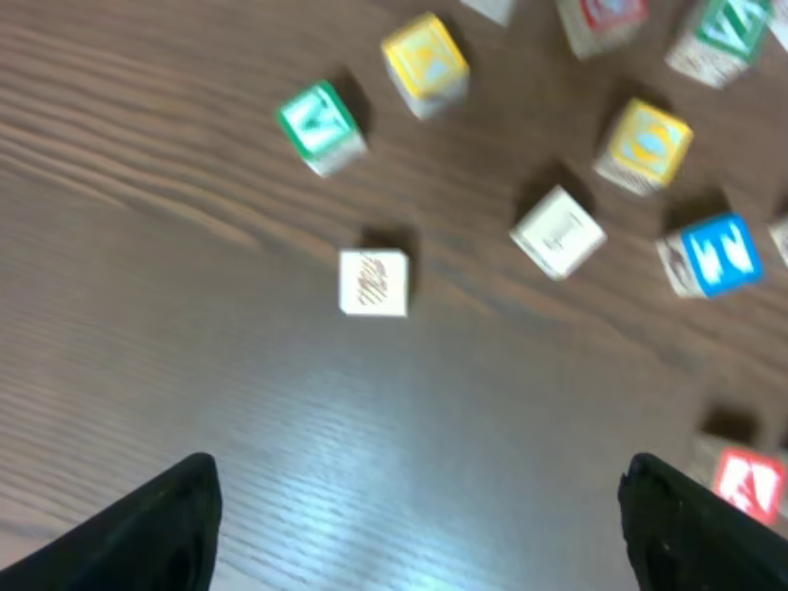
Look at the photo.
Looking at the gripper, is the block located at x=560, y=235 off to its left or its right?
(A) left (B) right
B
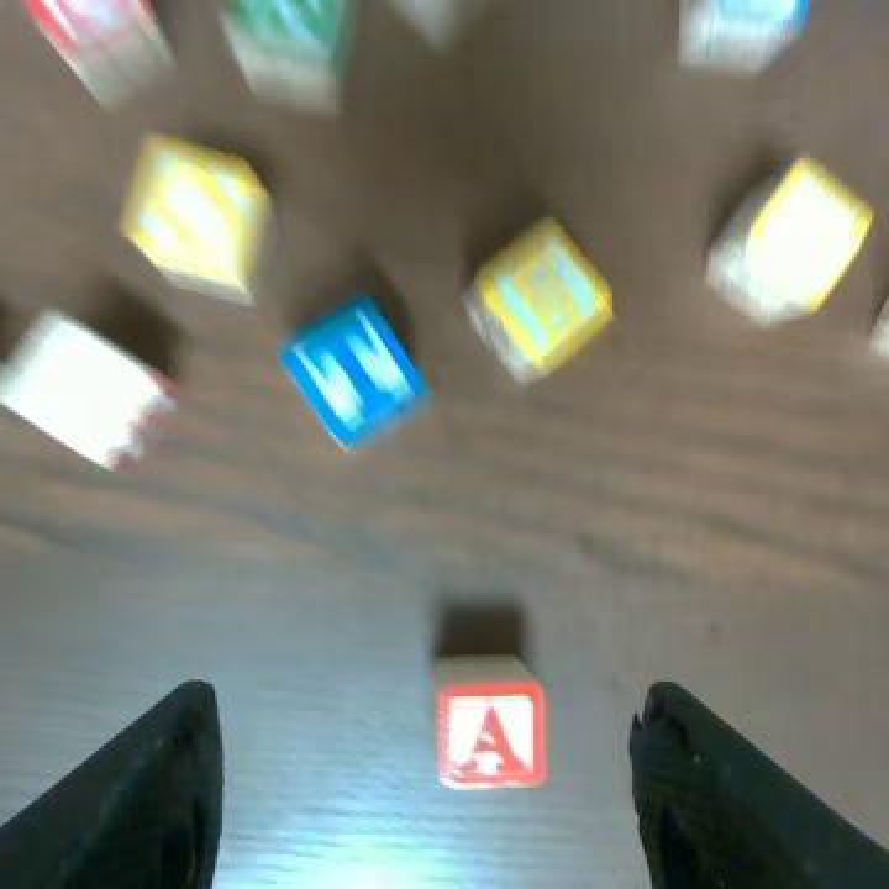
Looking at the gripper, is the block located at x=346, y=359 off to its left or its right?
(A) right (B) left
B
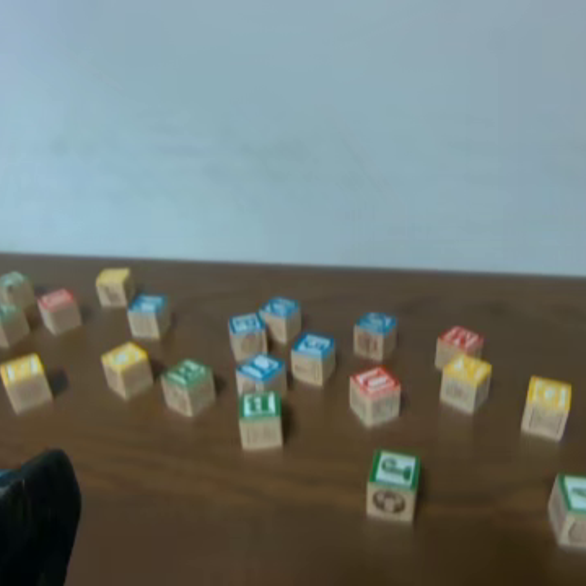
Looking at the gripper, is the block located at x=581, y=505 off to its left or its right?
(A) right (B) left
A
